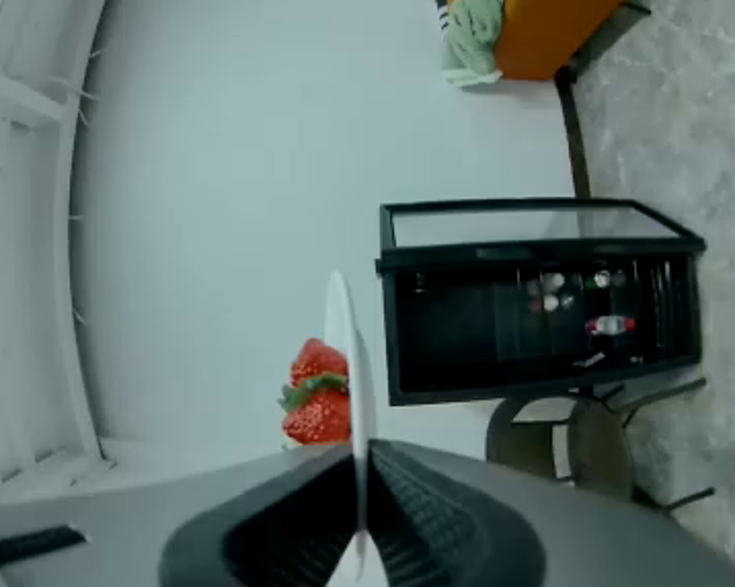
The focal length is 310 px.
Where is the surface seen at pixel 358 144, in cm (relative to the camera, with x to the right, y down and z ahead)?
(-4.1, -67.0, 131.1)

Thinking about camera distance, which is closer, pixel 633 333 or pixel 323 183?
pixel 633 333

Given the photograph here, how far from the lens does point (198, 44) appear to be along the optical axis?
1.276 meters

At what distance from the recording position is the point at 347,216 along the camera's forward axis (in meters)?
1.333

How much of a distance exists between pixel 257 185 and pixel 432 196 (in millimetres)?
793

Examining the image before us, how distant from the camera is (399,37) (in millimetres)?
1267

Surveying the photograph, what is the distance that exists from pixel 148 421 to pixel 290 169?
1.518 meters

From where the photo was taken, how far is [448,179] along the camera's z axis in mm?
1316

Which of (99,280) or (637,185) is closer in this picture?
(637,185)

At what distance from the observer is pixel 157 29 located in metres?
1.265

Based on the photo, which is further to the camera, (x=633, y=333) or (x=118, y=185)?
(x=118, y=185)

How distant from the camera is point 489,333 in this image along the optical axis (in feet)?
3.482

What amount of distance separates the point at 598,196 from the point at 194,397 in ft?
7.258

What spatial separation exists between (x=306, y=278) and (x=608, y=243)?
3.695 feet

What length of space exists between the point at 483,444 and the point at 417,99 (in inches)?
64.53

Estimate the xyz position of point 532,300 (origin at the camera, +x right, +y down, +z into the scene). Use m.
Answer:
(0.595, 0.029, 1.044)

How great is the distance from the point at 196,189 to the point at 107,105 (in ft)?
2.939

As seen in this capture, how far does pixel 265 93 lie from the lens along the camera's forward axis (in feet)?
4.257

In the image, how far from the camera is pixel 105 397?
4.662 feet

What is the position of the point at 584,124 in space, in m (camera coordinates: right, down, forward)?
(1.084, -0.836, 1.244)

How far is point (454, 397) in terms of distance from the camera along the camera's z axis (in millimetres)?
779
